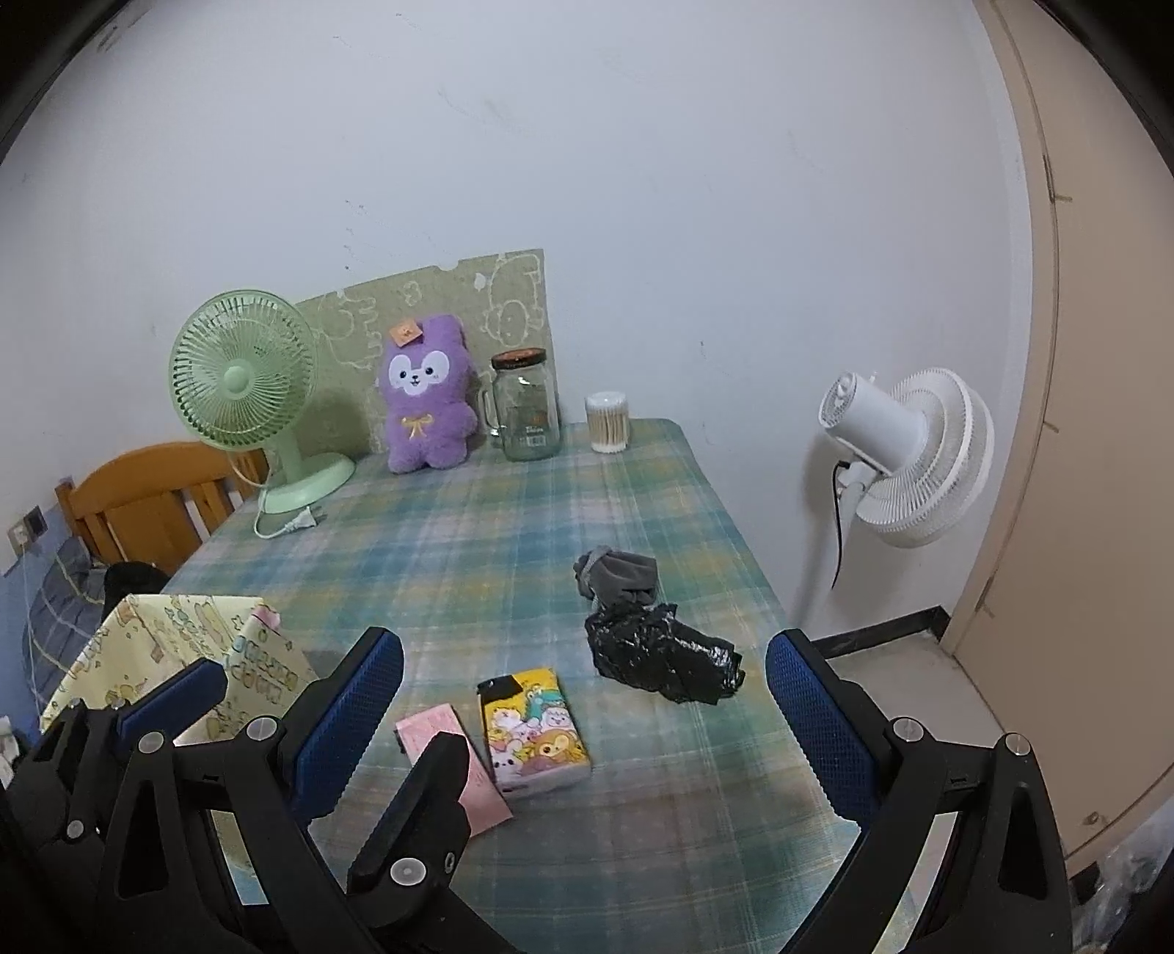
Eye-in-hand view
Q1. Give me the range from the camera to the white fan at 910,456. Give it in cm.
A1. 52.3

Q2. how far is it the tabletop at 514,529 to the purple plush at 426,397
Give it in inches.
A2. 9.9

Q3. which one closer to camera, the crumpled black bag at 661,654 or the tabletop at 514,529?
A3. crumpled black bag

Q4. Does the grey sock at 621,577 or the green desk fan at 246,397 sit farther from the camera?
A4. green desk fan

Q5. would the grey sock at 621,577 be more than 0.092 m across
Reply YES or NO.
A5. NO

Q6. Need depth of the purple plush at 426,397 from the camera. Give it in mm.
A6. 572

